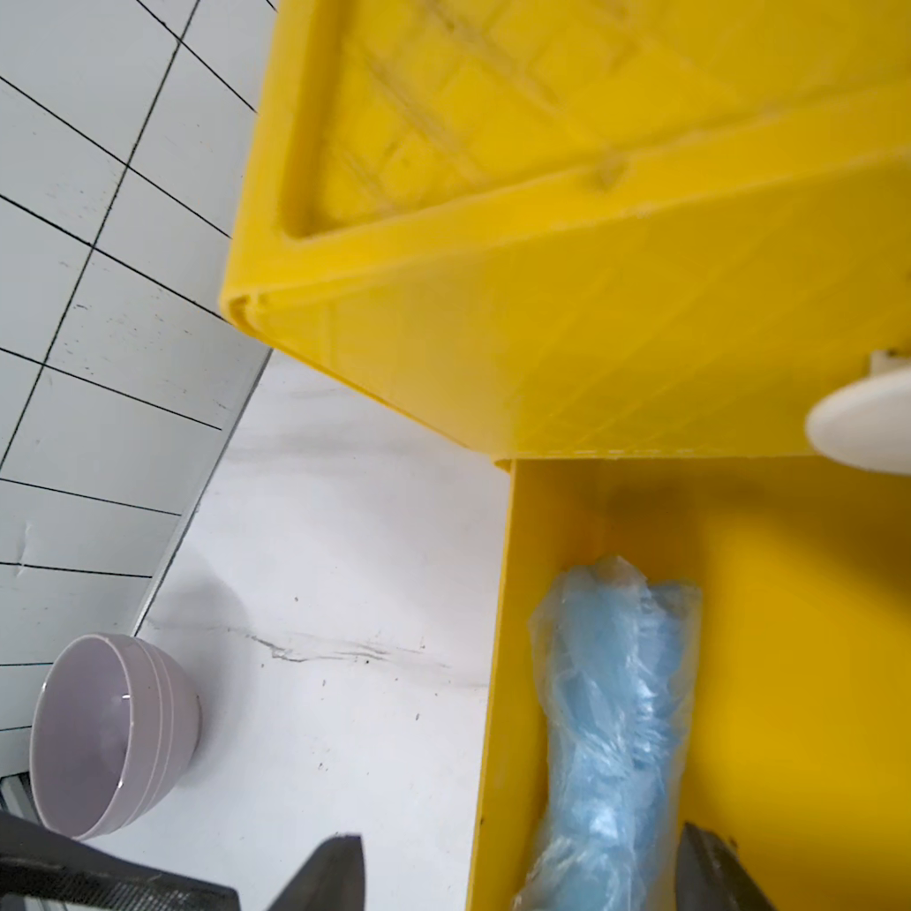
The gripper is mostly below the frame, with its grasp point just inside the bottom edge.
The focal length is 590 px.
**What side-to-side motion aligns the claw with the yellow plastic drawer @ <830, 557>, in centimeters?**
Right: 8.9 centimeters.

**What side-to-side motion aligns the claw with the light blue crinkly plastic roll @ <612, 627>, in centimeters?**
Right: 2.4 centimeters.

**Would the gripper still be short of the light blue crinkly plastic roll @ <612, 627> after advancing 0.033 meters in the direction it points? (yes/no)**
Yes.

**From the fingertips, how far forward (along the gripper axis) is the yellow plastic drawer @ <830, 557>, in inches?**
3.5 inches.

